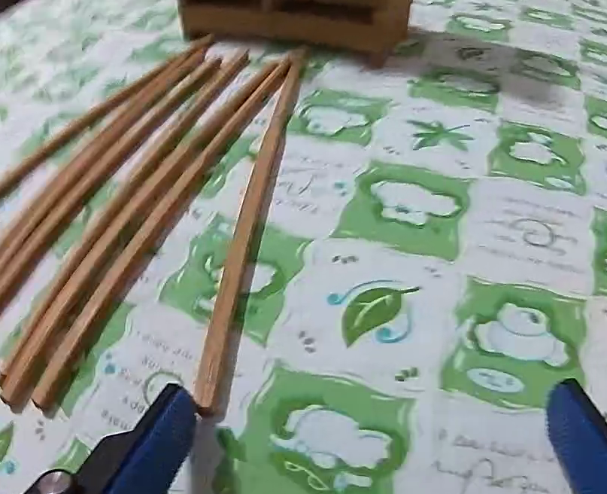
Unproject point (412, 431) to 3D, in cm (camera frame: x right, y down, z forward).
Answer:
(2.8, 4.9, 11.3)

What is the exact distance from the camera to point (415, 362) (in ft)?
0.416

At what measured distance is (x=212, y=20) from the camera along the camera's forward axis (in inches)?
10.54

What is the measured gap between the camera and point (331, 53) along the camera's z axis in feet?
0.834

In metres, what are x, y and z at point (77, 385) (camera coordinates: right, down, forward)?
(-0.074, 0.043, 0.131)

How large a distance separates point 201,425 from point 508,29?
30.0 cm

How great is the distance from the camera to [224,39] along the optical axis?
0.910ft

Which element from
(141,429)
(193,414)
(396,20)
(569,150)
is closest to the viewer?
(141,429)

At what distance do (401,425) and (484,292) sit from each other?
0.052 m

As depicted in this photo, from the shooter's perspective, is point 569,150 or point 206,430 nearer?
point 206,430

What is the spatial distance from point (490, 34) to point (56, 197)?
273 mm

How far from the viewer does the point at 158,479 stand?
0.090m

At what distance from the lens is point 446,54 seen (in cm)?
24.7

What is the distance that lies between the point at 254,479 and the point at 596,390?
0.331 feet

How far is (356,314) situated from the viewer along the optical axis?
0.458ft

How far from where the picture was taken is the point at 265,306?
0.474 feet

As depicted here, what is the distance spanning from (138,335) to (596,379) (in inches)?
5.67

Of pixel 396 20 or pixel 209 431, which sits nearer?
pixel 209 431

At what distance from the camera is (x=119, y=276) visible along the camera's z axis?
0.154 metres

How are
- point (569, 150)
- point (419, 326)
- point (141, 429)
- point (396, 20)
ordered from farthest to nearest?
point (396, 20) → point (569, 150) → point (419, 326) → point (141, 429)

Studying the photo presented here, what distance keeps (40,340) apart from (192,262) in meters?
0.062

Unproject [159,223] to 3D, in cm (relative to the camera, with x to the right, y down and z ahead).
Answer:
(-5.5, -0.9, 17.0)

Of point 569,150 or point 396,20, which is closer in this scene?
point 569,150
